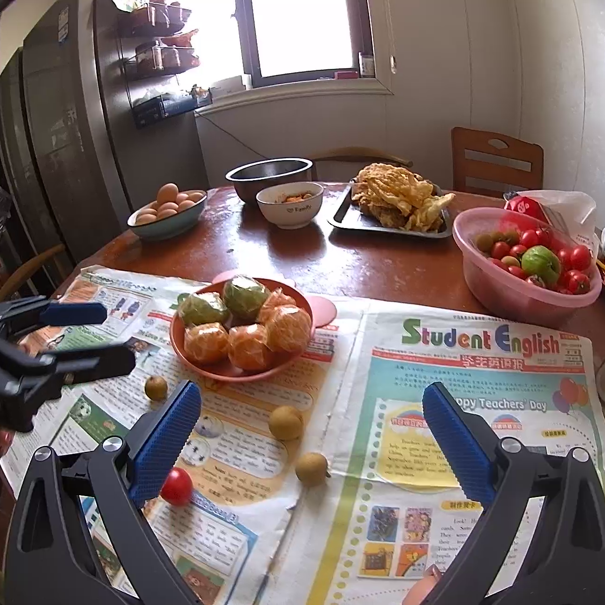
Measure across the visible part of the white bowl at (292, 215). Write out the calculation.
Actual size ≈ 10.0 cm
Opposite edges: (260, 209), (321, 202)
Size in pixels = sqrt((321 - 260)^2 + (209 - 202)^2) = 61 px
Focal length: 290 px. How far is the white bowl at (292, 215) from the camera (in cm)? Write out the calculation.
Distance from the camera = focal length * actual size / size in pixels = 290 * 10.0 / 61 = 47.5 cm
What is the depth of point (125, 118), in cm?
67.4
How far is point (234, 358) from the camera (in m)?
0.234
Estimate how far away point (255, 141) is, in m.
1.155
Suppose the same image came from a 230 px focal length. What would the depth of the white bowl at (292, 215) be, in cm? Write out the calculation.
Distance from the camera = focal length * actual size / size in pixels = 230 * 10.0 / 61 = 37.7 cm
